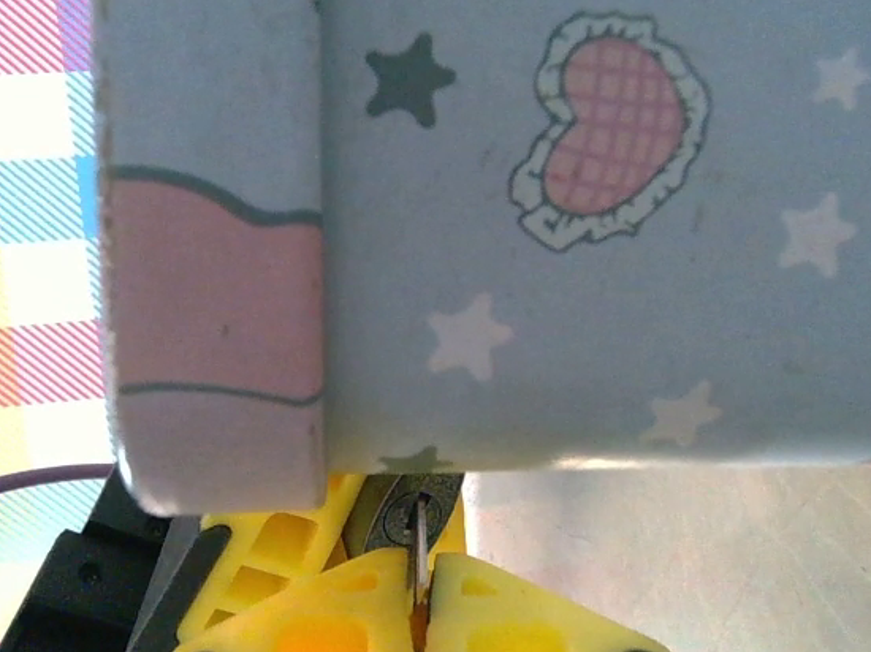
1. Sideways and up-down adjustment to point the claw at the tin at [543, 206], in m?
right 0.009 m / up 0.061 m
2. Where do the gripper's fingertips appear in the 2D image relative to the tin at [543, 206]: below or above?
below
